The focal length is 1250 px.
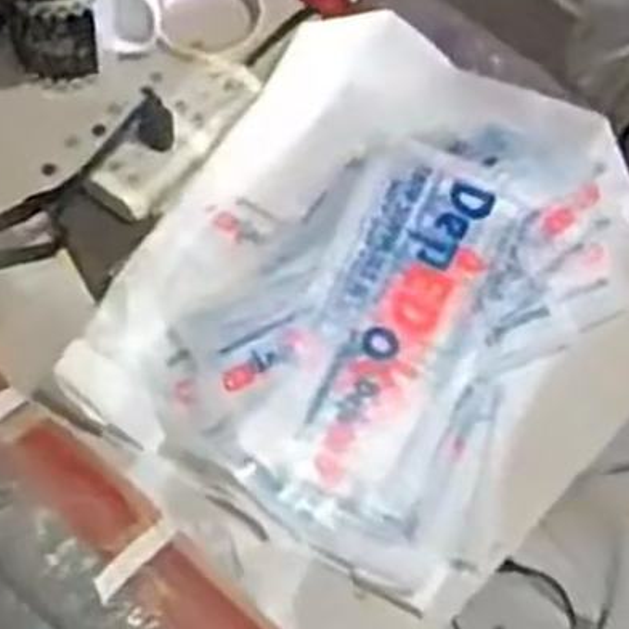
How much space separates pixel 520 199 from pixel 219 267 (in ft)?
0.72

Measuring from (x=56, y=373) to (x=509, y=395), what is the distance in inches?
12.11

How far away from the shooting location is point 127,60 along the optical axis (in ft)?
3.14

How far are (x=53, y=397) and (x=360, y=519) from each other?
215mm

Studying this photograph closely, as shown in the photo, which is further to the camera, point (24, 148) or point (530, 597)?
point (530, 597)

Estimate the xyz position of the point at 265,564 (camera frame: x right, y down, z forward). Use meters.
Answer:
(-0.032, 0.162, 0.805)

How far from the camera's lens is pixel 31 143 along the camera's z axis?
917 millimetres

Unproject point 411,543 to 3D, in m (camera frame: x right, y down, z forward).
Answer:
(0.062, 0.146, 0.797)

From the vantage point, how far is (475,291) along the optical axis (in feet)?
2.86

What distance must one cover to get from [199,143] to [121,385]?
0.650ft

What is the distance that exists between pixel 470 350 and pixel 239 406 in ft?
0.54

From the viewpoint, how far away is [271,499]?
0.81 metres

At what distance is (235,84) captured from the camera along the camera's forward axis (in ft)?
3.05

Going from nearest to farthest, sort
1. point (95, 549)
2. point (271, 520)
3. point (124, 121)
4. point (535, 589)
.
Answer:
point (95, 549) → point (271, 520) → point (124, 121) → point (535, 589)

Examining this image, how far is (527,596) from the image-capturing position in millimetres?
1576

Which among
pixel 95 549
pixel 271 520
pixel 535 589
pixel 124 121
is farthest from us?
pixel 535 589

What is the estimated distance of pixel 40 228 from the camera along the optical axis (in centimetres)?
86.6

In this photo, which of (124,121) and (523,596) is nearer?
(124,121)

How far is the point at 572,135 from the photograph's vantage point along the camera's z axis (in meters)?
0.94

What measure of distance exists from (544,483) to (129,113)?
392 mm

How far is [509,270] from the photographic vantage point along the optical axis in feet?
2.91

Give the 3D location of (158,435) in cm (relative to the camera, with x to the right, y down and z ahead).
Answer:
(-10.3, 8.0, 81.2)
